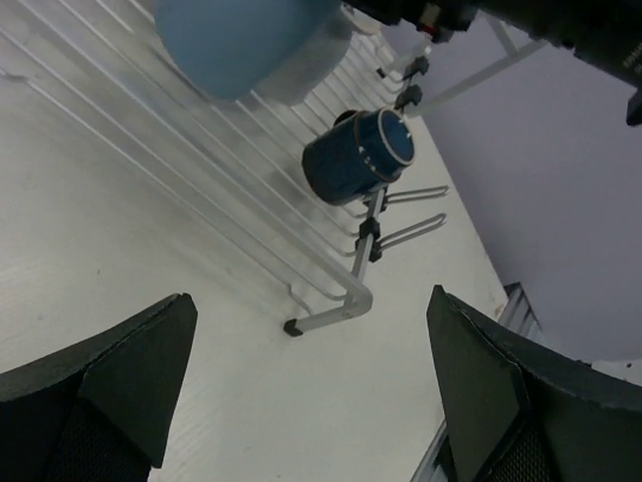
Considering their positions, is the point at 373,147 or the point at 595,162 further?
the point at 595,162

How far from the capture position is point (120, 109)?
13.66 inches

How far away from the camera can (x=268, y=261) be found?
1.329 ft

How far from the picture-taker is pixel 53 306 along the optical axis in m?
0.276

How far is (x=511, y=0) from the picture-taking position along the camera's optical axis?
21.4 centimetres

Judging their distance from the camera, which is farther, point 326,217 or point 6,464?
point 326,217

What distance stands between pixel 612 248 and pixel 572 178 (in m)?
0.122

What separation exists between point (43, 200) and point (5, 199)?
0.020 m

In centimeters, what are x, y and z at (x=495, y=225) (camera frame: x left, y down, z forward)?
(-29.5, -2.6, 77.3)

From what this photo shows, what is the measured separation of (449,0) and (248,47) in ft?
0.384

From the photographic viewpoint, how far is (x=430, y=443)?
48.9cm

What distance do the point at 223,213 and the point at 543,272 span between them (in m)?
0.587

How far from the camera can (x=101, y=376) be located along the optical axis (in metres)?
0.093

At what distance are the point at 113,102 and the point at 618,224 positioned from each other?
26.75 inches

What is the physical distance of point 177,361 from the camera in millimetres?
137

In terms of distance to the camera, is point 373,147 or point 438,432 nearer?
point 373,147

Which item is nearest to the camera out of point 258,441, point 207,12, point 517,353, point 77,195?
point 517,353

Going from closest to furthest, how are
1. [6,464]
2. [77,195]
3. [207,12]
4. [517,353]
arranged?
1. [6,464]
2. [517,353]
3. [207,12]
4. [77,195]

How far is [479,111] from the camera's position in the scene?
72.7 centimetres

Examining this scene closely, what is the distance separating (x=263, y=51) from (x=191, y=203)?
0.142 metres

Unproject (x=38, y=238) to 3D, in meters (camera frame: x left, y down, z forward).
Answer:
(0.171, -0.001, 0.281)

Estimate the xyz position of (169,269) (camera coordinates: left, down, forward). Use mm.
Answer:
(109, 21, 337)

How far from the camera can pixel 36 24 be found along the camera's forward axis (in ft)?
0.739
